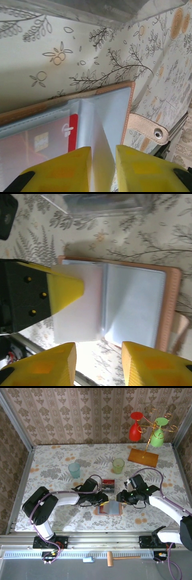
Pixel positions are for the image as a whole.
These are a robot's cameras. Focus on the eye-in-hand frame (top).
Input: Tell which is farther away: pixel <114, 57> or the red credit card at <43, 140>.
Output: Pixel <114, 57> is further.
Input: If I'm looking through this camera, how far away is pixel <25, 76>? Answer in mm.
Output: Around 81 mm.
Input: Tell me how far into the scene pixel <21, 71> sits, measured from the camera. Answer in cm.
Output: Approximately 8 cm.
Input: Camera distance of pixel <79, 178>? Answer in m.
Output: Close to 0.06 m.
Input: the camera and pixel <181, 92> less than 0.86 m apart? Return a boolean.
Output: true
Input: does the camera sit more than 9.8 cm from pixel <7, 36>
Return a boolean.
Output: false
